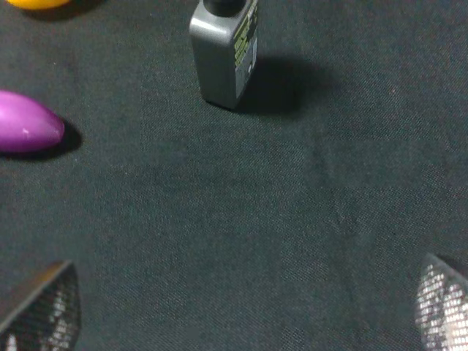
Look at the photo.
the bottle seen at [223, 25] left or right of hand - Left
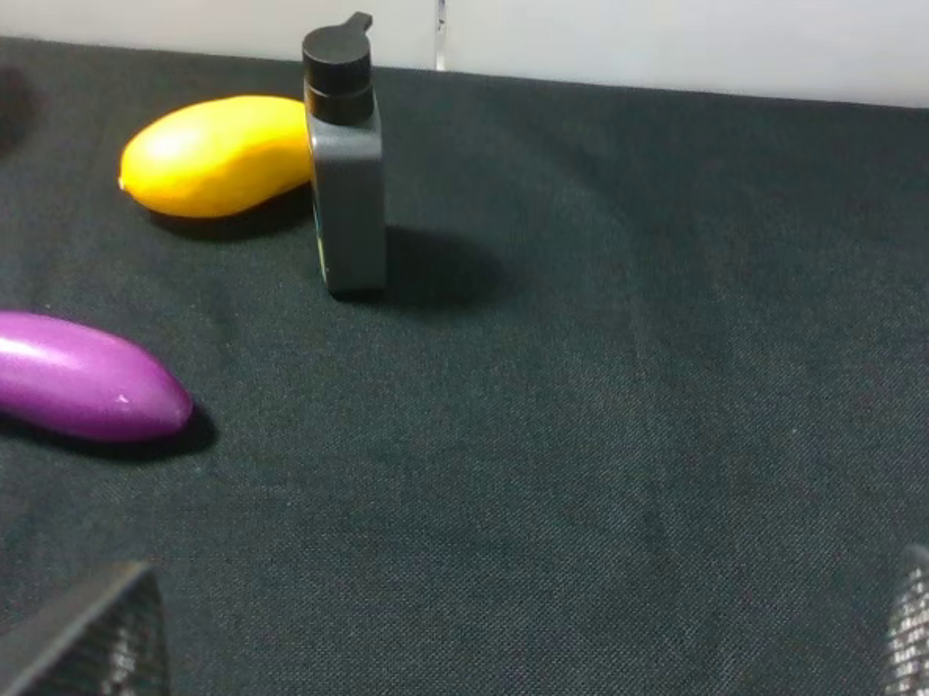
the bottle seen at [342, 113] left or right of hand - Left
